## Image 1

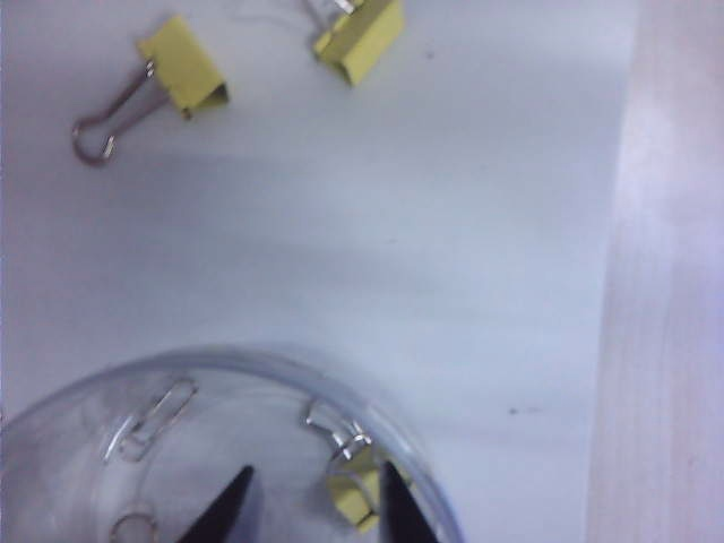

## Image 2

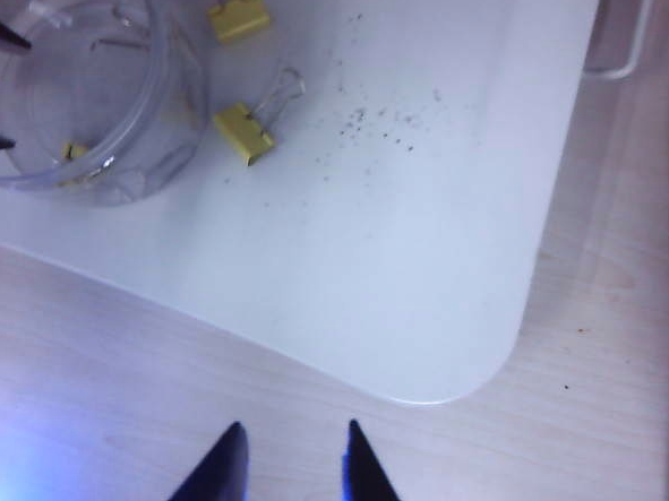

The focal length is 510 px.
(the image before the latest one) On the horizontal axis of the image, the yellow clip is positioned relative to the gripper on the left.
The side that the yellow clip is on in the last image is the left.
